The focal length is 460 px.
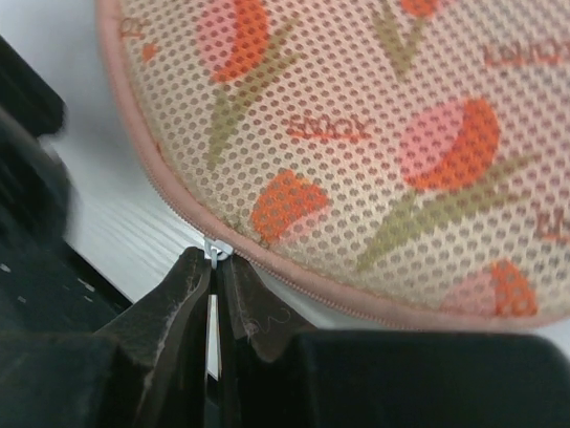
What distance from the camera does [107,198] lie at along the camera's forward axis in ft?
0.616

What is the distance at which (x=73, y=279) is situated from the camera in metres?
0.189

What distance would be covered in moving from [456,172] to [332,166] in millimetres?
32

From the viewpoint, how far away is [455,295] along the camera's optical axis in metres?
0.121

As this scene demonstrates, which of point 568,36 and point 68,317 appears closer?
point 568,36

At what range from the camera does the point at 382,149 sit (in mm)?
129

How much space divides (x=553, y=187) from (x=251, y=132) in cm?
7.9

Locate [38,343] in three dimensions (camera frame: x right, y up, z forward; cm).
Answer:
(-1.8, -1.0, 3.2)

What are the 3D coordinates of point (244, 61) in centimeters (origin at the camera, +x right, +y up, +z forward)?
(-1.2, 4.5, 13.4)

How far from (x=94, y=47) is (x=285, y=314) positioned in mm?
161

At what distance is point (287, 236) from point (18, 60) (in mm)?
95

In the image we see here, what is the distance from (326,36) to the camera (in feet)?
0.450

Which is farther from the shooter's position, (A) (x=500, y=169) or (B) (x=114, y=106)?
(B) (x=114, y=106)

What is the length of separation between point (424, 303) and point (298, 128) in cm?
5.8

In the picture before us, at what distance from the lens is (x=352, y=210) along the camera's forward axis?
12.6cm

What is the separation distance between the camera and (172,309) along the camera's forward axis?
90 millimetres

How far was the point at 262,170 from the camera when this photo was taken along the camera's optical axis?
0.421 feet

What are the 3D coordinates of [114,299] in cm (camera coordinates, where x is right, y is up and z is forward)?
(-7.2, -3.6, 18.6)

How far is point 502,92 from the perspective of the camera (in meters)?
0.130

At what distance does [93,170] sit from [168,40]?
8.0 centimetres
